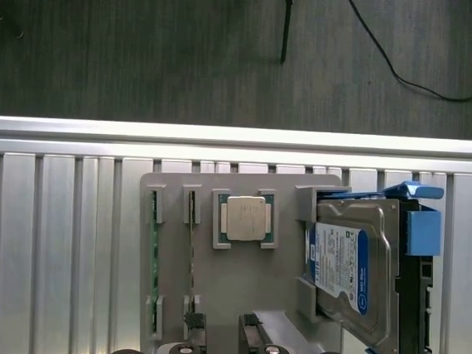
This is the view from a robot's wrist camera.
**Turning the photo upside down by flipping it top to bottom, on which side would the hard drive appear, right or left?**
Right

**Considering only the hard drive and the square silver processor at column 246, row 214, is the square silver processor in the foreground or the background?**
The background

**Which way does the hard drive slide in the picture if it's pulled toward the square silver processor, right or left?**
Left

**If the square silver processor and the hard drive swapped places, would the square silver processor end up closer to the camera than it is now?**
Yes

